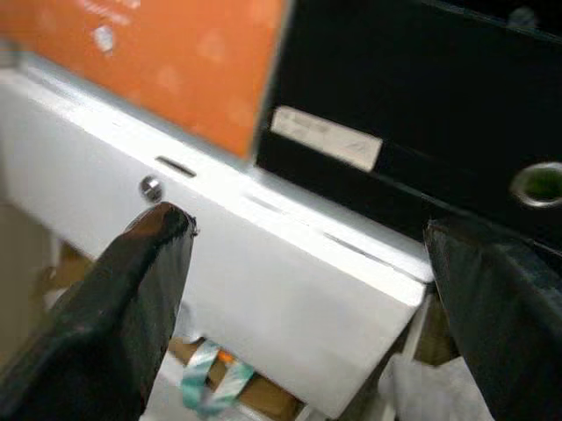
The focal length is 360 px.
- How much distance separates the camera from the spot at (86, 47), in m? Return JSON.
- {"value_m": 0.264}
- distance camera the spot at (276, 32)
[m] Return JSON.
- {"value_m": 0.195}
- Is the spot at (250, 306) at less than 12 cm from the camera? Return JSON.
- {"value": false}
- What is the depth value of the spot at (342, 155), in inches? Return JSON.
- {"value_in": 8.2}
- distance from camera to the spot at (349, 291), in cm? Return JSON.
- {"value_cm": 22.6}
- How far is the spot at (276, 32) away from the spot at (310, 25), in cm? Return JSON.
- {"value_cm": 2.0}
